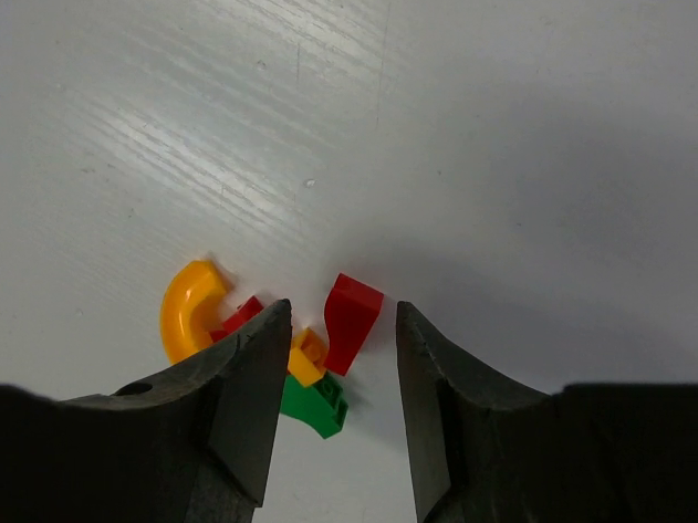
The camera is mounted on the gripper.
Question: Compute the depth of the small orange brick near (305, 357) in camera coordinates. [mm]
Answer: It's roughly 165 mm from the lens.

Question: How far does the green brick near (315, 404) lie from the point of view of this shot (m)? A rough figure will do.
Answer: Around 0.17 m.

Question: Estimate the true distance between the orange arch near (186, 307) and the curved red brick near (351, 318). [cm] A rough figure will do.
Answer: Around 6 cm, point to point.

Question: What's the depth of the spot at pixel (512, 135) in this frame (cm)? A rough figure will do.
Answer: The camera is 14 cm from the spot at pixel (512, 135).

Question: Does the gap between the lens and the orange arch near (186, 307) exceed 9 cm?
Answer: Yes.

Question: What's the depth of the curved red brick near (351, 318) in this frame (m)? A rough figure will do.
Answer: 0.16 m from the camera.

